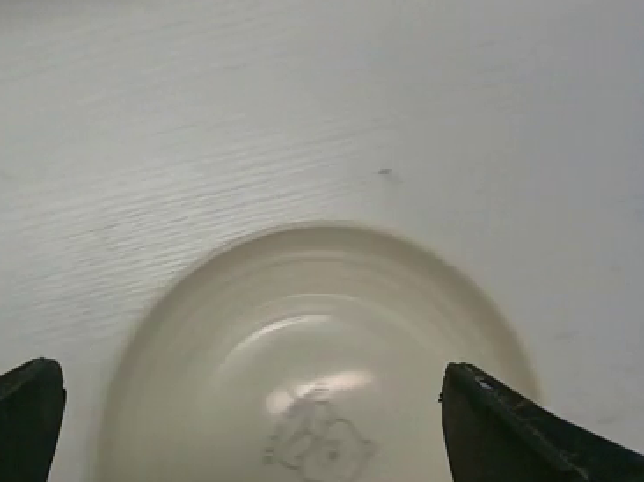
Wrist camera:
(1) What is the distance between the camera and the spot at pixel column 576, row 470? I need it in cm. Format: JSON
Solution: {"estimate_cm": 8.7}
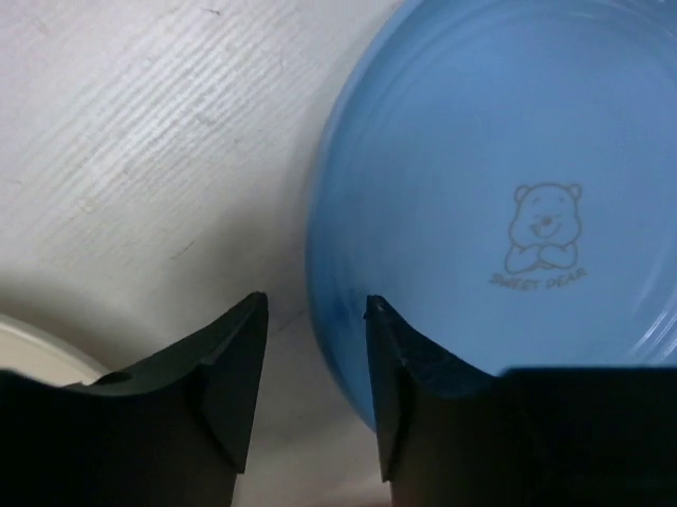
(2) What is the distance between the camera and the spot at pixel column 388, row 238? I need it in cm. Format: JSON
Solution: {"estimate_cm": 15.4}
